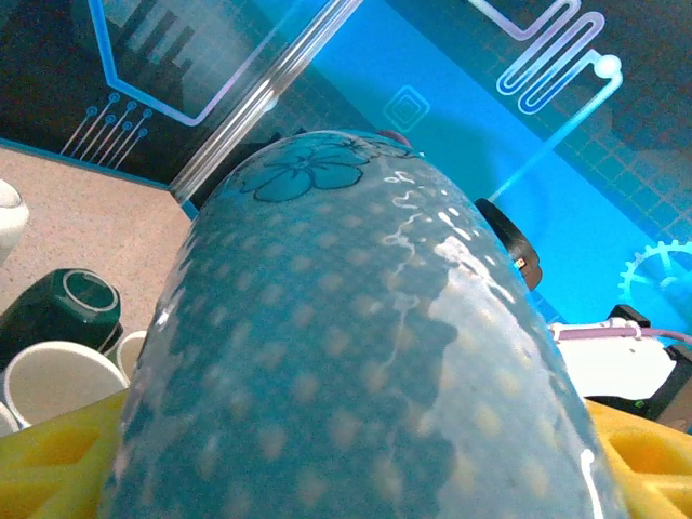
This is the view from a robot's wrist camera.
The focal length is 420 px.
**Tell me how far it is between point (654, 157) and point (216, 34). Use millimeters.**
Just about 776 mm.

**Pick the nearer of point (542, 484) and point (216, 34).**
I'd say point (542, 484).

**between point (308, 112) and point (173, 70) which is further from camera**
Point (308, 112) is further away.

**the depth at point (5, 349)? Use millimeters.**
About 333 mm from the camera.

